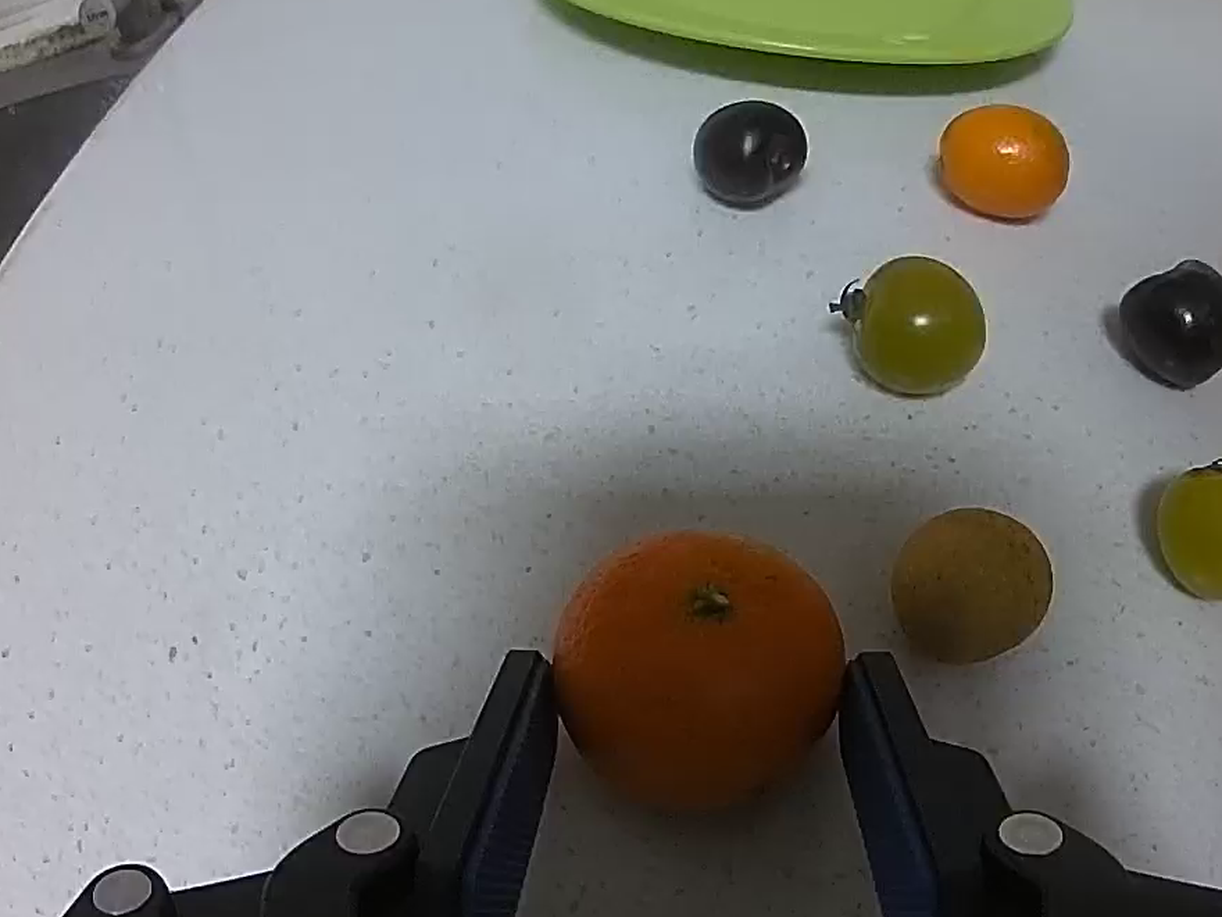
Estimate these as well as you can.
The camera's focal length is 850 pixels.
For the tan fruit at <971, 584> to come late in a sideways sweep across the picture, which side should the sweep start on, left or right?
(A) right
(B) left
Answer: (B)
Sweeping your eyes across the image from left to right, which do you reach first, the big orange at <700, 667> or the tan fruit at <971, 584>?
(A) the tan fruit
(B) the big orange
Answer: (B)
